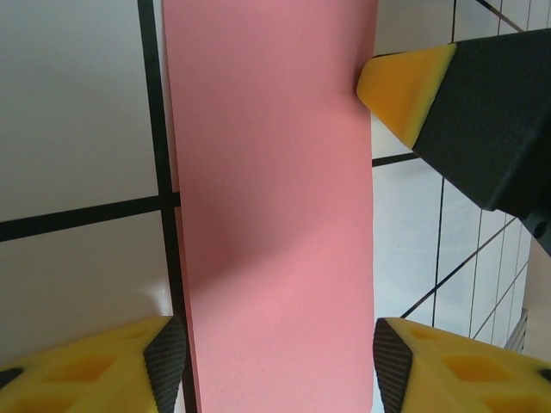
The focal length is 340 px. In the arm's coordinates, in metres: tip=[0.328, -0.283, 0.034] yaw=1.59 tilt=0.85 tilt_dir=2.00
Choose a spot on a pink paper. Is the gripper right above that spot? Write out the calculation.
Pink paper: pixel (272, 122)
Where the gripper would land: (225, 306)
Offset right in the picture: about 0.020 m
Offset up in the picture: about 0.060 m
Picture right, in the arm's axes = (cos(yaw), sin(yaw)) = (cos(1.59), sin(1.59)) = (-0.019, 1.000)
Picture up, in the arm's axes = (-sin(yaw), cos(yaw)) = (-1.000, -0.019)
Move = offset right * picture right + offset up * picture up = 0.020 * (-0.019, 1.000) + 0.060 * (-1.000, -0.019) = (-0.060, 0.019) m
New position = tip + move = (0.328, -0.283) + (-0.060, 0.019) = (0.268, -0.264) m
Length of the move = sqrt((-0.060)^2 + 0.019^2) = 0.063 m
Lined up (within 0.02 m)? 0.063 >= 0.02, so no
